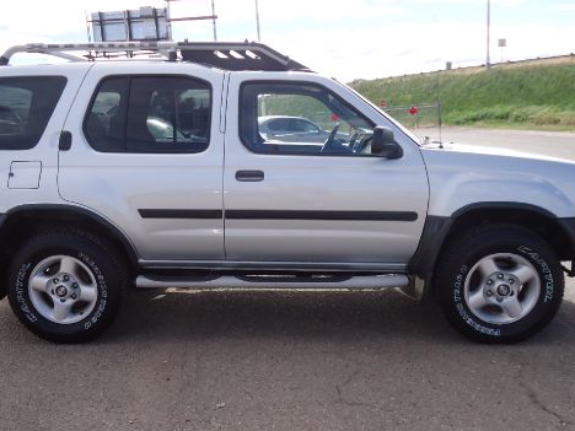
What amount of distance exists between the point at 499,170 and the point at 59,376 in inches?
127

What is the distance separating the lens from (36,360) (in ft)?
13.4

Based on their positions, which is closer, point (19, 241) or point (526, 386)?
point (526, 386)

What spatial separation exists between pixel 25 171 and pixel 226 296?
209cm

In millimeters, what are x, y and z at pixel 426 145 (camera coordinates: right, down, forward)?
(1015, -510, 4496)

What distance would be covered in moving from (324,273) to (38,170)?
2148 mm

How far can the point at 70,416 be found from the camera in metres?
3.31

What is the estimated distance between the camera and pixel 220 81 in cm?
432

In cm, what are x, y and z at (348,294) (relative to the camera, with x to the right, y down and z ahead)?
(55, 72, 557)

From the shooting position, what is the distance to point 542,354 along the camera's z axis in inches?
165

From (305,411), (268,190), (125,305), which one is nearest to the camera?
(305,411)

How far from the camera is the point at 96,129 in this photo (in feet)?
14.0

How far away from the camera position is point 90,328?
14.1ft

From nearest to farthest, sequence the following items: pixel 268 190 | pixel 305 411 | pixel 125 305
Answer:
1. pixel 305 411
2. pixel 268 190
3. pixel 125 305

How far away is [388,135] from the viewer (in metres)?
4.09

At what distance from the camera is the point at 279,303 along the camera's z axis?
208 inches

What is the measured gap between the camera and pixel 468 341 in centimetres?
442

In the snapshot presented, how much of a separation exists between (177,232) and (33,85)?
1.48 metres

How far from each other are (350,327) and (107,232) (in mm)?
1969

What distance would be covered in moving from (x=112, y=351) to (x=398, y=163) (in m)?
2.39

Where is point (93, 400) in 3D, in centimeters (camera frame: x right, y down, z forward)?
(-113, 108, 350)

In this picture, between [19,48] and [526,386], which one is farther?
[19,48]

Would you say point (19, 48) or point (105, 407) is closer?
point (105, 407)
